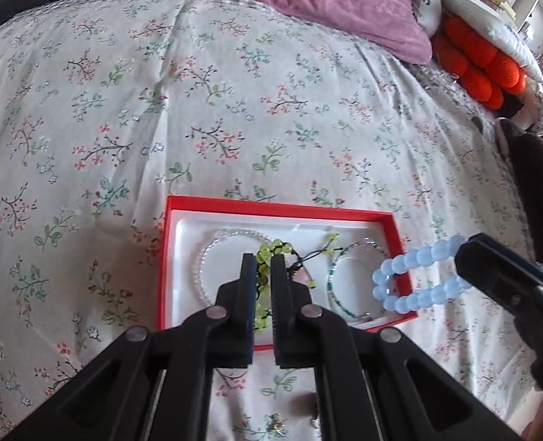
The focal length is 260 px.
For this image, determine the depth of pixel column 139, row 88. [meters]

0.23 meters.

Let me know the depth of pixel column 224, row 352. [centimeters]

7 centimeters.

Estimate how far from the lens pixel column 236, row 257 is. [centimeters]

16 centimeters.

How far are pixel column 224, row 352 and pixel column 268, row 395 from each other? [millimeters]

130 millimeters.

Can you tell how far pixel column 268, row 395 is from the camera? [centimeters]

16 centimeters.

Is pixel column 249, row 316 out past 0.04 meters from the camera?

Yes.

